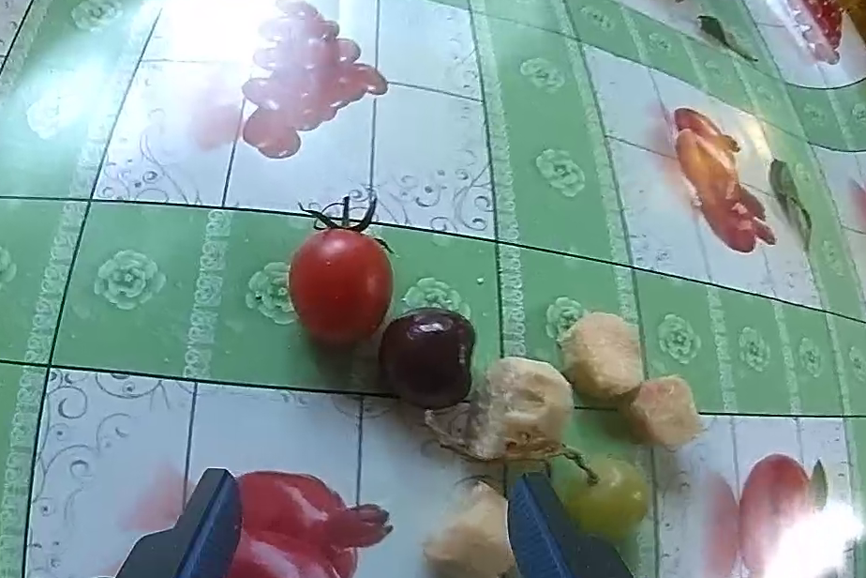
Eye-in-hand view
Prompt: If the red tomato near (338, 284) tows the green grape near (610, 497) behind it, which way is the pair heading in the image, left or right?
A: left B: right
Response: A

Prompt: For an observer opposite the camera and looking at it, does the green grape near (610, 497) appear to the left of the dark cherry near (427, 357)?
A: no B: yes
Response: B

